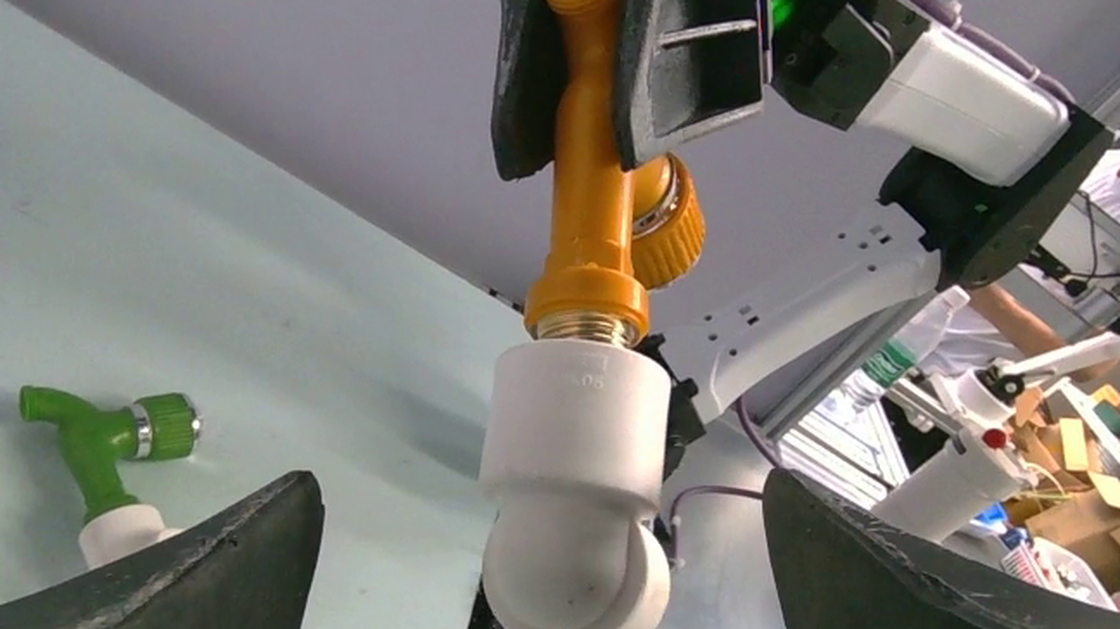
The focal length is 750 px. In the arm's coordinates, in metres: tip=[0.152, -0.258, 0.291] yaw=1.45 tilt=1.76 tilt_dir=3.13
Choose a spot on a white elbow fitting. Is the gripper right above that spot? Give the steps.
White elbow fitting: pixel (578, 578)
Where the gripper would land: (542, 482)
Error right in the image ~ 0.007 m
Error up in the image ~ -0.020 m
Image right, in the arm's axes = (cos(yaw), sin(yaw)) = (cos(1.45), sin(1.45)) = (0.121, 0.993)
Image up, in the arm's axes = (-sin(yaw), cos(yaw)) = (-0.993, 0.121)
Move = error right * image right + error up * image up = 0.007 * (0.121, 0.993) + (-0.020) * (-0.993, 0.121) = (0.021, 0.005) m
Goal = tip + move = (0.152, -0.258) + (0.021, 0.005) = (0.173, -0.253) m
Distance to move = sqrt(0.021**2 + 0.005**2) = 0.022 m
Lined up (within 0.02 m)? 0.022 >= 0.02, so no
